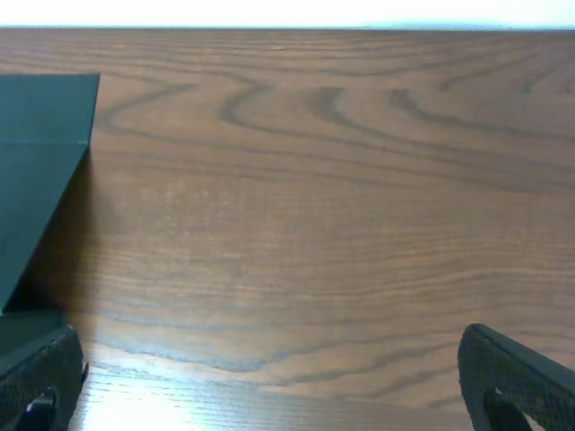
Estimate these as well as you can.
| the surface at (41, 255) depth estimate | 0.371 m |
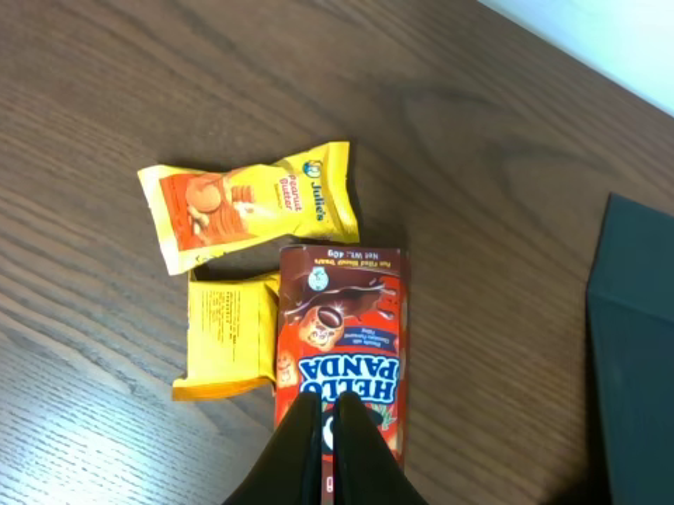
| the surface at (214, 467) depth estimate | 0.282 m |
